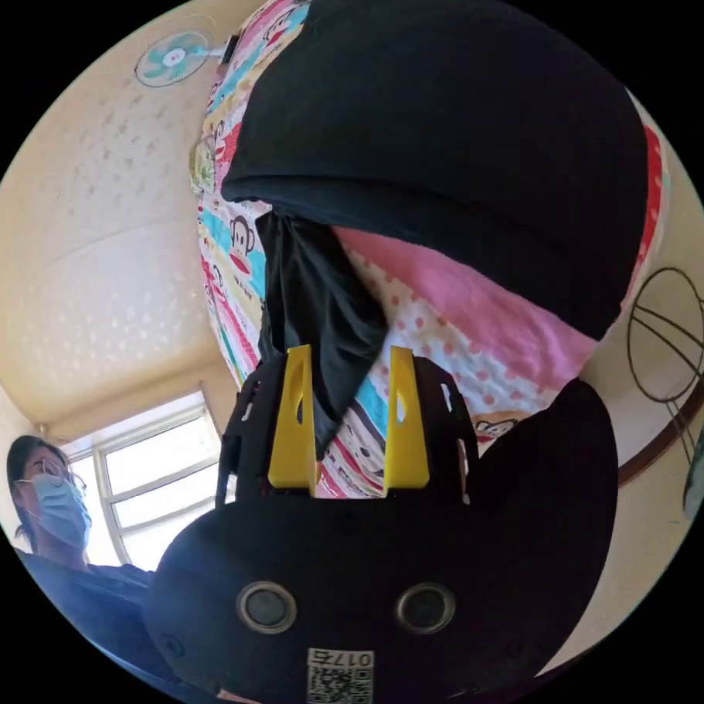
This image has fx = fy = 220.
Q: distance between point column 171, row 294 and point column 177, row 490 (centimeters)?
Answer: 133.0cm.
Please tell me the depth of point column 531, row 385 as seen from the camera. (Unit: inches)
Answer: 4.8in.
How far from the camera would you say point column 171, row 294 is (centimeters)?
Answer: 102.7cm.
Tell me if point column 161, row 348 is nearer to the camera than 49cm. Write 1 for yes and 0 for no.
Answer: 0
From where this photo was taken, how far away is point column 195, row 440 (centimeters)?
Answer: 132.7cm.
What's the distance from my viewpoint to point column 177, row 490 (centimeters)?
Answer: 102.4cm.
